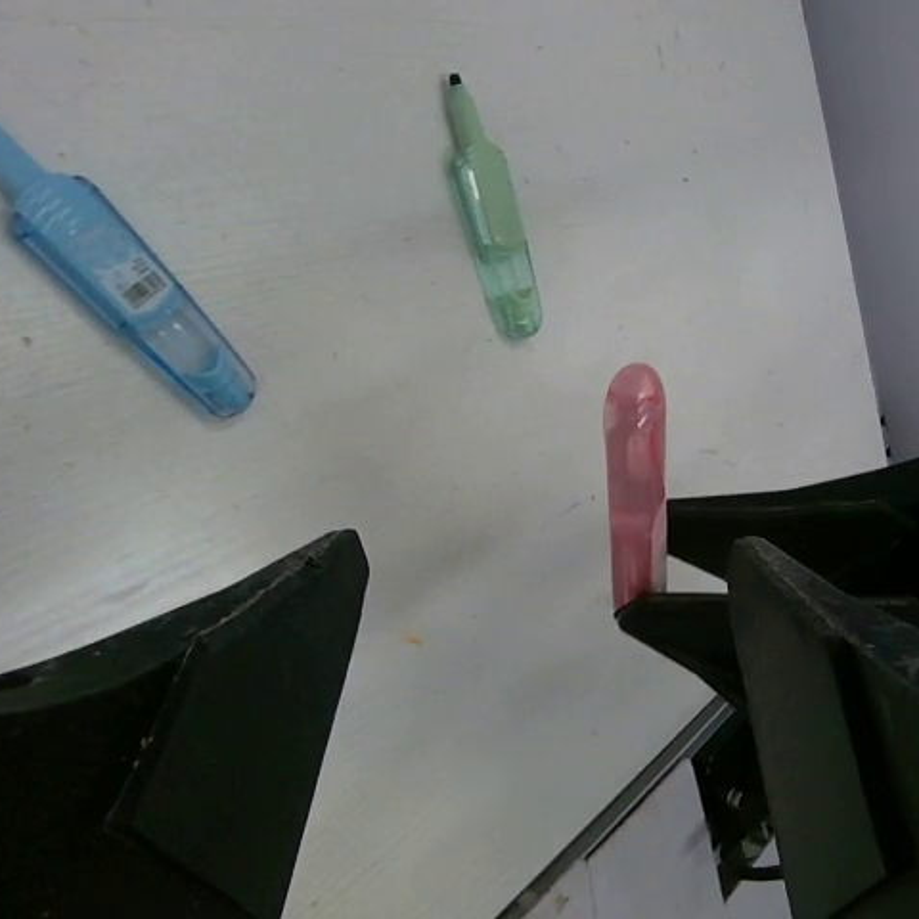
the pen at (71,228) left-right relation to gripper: left
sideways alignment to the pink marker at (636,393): right: 1.9 cm
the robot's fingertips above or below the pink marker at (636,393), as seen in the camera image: below
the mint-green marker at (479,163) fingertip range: 23.3 cm
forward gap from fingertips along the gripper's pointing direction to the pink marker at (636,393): 2.9 cm
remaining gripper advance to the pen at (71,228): 11.0 cm
